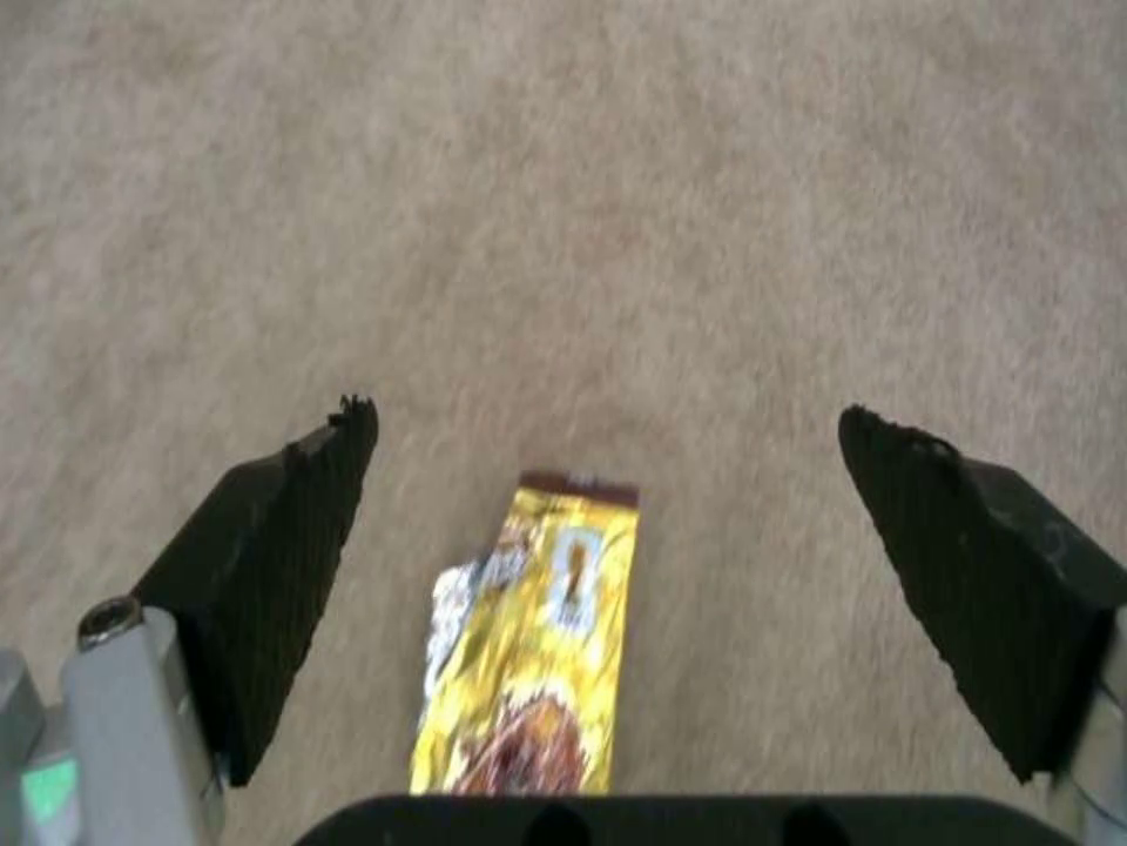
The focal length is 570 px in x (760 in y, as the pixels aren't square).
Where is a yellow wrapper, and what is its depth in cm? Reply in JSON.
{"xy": [518, 720], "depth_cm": 21.2}
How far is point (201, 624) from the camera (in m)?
0.07
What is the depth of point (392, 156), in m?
0.28
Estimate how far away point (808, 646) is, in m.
0.25
